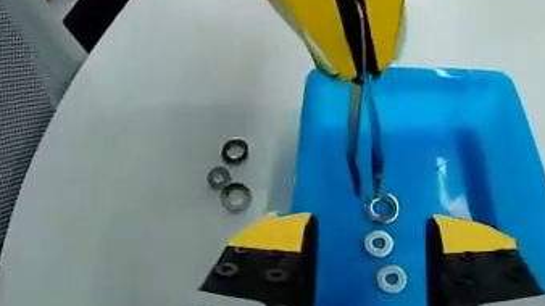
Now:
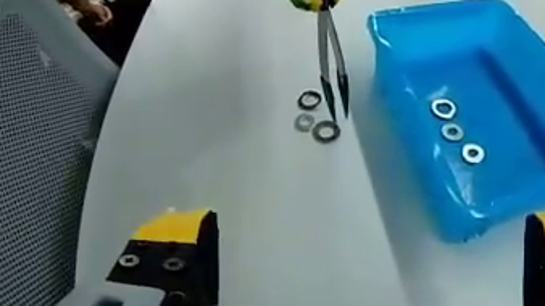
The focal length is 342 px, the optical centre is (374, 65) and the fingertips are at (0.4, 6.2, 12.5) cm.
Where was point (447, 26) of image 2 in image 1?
[437, 96]
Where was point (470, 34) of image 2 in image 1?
[459, 111]
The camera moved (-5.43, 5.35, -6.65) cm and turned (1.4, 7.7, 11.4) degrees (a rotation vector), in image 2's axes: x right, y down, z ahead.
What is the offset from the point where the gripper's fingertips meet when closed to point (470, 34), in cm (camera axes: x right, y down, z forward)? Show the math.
Match in image 1: (459, 111)
Lens distortion: small
With the camera's turn undone = (459, 111) rotated by (-1.4, -7.7, -11.4) degrees = (420, 105)
Shift in y = 105 - 34 = 71 px
Pixels from centre = 105 - 65 = 40 px
Depth = (focal length * move down - pixels from centre * move ahead) / shift = (342 * 5.35 - 40 * (-6.65)) / 71 = (1829.7 - (-266)) / 71 = 2095.7 / 71 = 29.5 cm
Right of the camera: about 8.5 cm
Down from the camera: about -2.8 cm
Offset = (right, down, depth) - fingertips = (8.5, -2.8, 29.5) - (0.4, 6.2, 12.5) = (8.1, -9.0, 17.0) cm
Would the fingertips close on that exact spot? no
